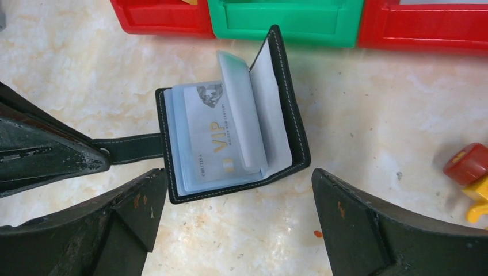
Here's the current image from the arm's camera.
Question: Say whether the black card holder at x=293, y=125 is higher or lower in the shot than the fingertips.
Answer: The black card holder at x=293, y=125 is higher in the shot.

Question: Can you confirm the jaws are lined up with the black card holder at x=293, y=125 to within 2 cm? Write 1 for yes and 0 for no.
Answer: 0

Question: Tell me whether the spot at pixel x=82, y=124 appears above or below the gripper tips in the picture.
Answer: In the picture, the spot at pixel x=82, y=124 is above the gripper tips.

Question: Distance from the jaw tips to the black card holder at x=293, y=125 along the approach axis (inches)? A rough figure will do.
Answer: Something like 1 in.

